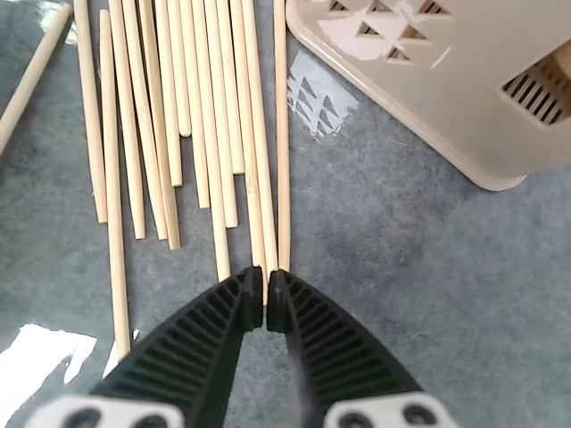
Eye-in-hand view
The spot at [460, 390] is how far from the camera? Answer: 18.8 centimeters
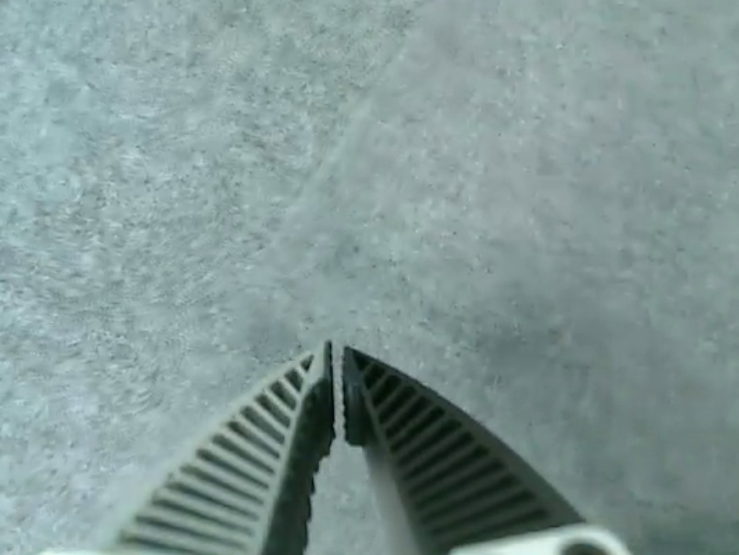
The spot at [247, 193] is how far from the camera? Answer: 25.1 centimeters
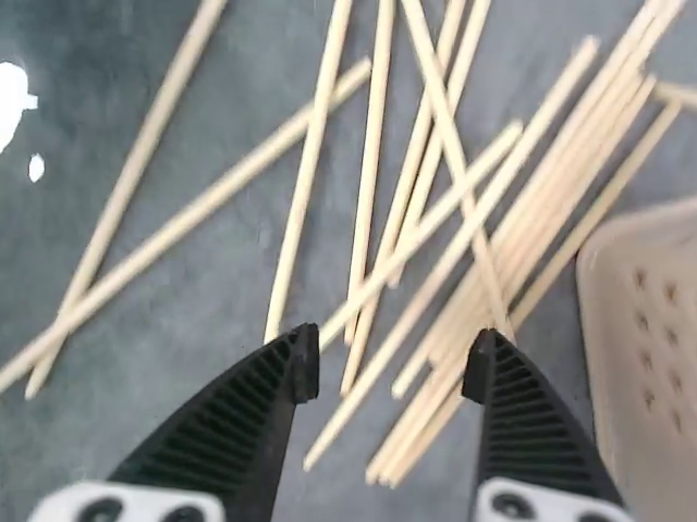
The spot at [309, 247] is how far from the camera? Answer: 19.8 centimeters
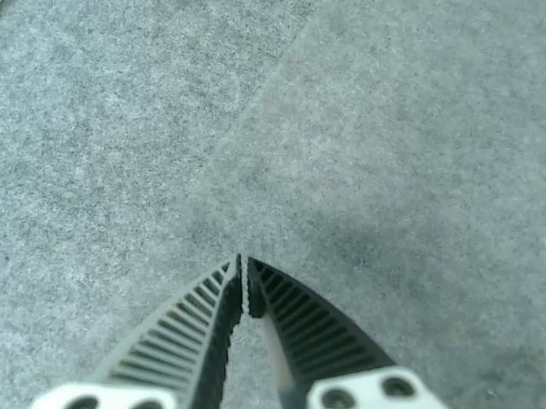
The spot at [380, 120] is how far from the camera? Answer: 22.5 centimeters
